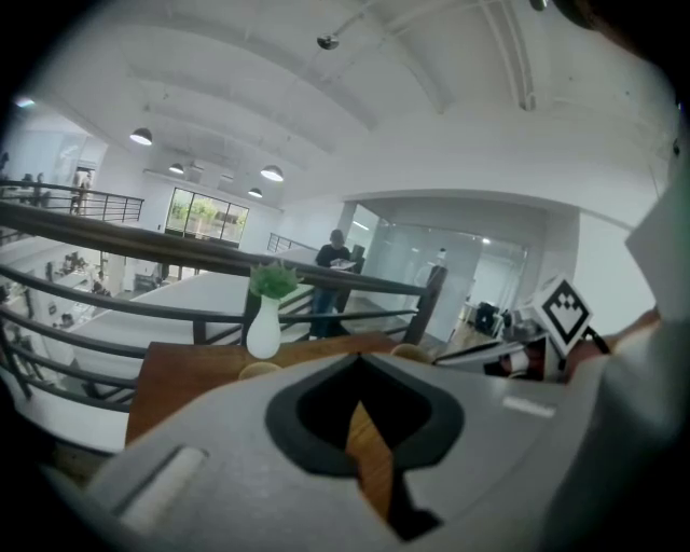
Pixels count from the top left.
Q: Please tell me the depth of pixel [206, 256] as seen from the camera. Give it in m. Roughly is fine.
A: 0.4
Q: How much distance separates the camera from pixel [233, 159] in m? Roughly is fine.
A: 4.4
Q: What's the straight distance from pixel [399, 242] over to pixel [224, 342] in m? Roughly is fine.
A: 4.4
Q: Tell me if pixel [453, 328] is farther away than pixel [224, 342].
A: yes
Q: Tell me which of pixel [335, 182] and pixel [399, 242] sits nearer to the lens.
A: pixel [335, 182]
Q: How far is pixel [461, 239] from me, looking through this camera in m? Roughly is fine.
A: 3.3
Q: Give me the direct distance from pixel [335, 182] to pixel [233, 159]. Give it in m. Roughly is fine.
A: 4.7
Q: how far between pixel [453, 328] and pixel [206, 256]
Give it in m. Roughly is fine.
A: 4.0
